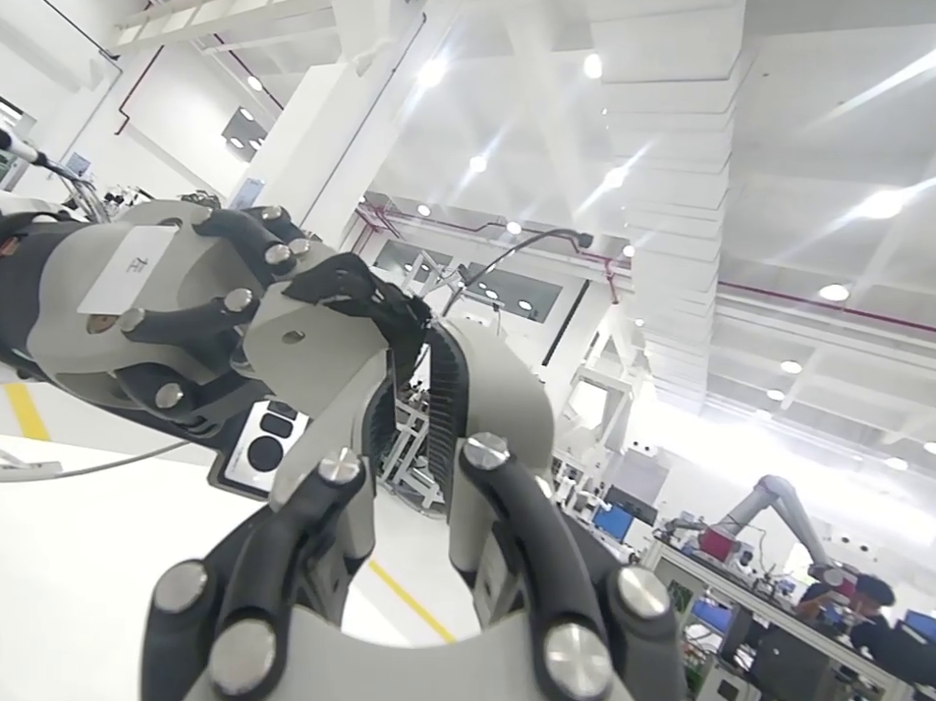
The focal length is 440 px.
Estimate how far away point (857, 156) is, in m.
4.052
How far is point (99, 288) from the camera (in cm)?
14.4
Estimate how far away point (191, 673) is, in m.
0.060
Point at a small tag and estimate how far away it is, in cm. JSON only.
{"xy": [116, 290], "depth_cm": 14.2}
